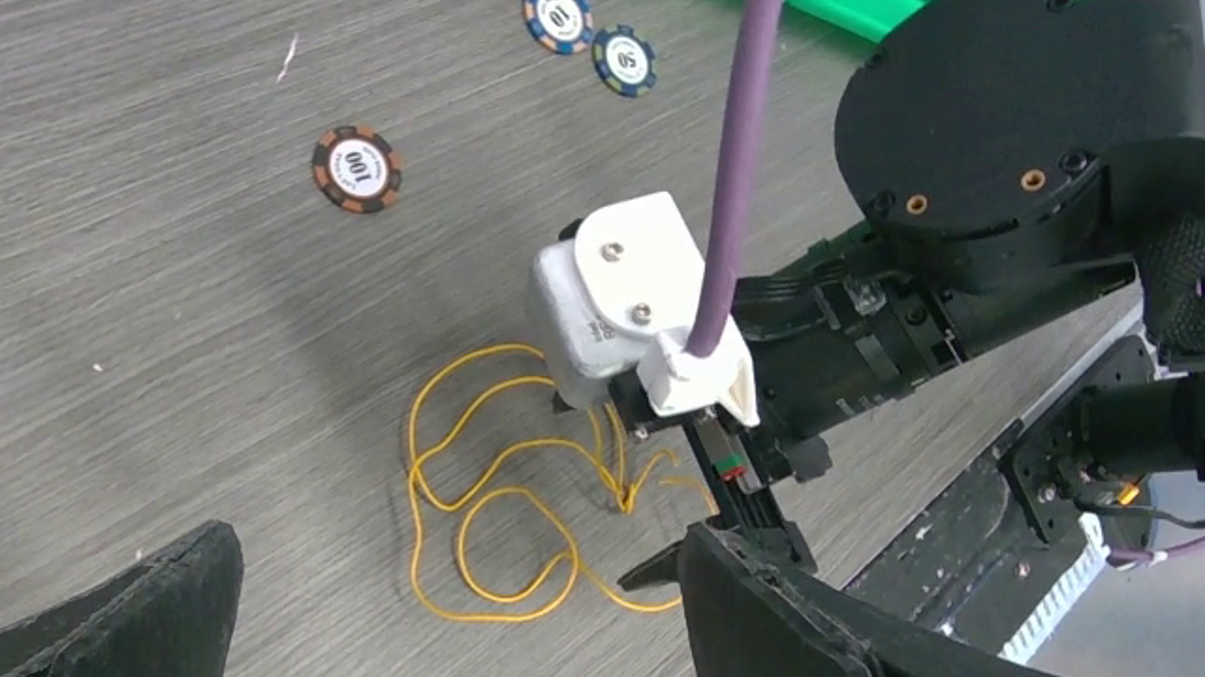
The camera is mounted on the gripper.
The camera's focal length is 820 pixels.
Operator: How wide does the poker chip at 356,164 measure in centimetres?
Robot: about 4.0 centimetres
Operator: camera to the poker chip at 356,164 distance pls
[centimetres]
Robot: about 36.3 centimetres
